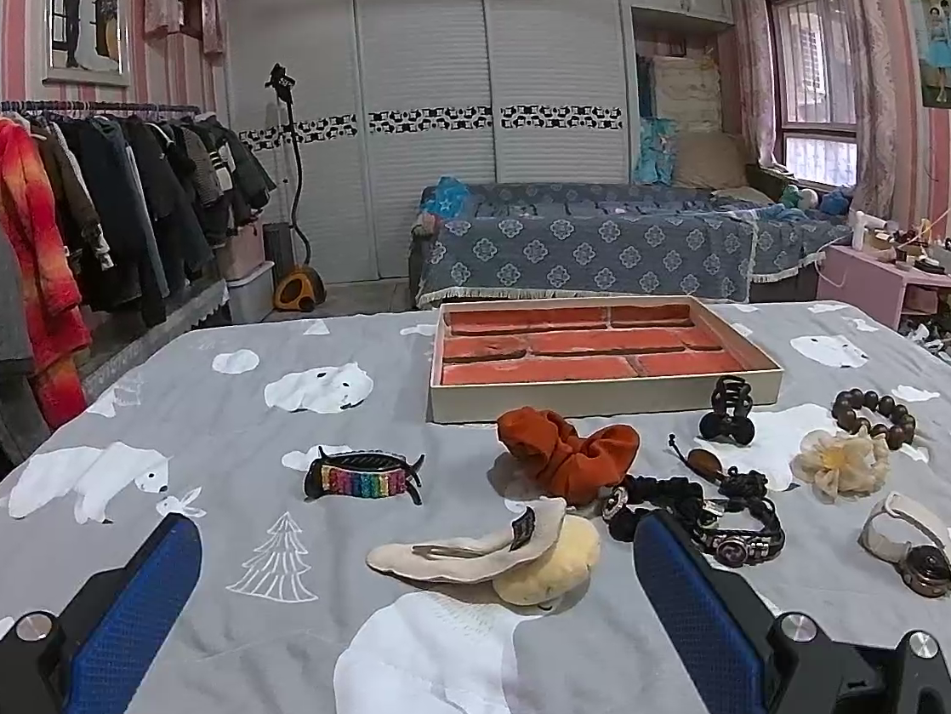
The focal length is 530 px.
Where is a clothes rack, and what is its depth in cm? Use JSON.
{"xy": [75, 212], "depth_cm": 123.7}
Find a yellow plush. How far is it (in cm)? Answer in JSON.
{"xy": [559, 564], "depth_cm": 23.9}
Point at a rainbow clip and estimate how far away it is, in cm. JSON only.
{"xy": [364, 480], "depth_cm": 35.0}
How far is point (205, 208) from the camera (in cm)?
219.0
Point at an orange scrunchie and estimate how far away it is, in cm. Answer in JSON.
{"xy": [572, 454], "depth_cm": 32.4}
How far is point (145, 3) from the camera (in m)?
2.15
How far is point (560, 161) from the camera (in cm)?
344.8
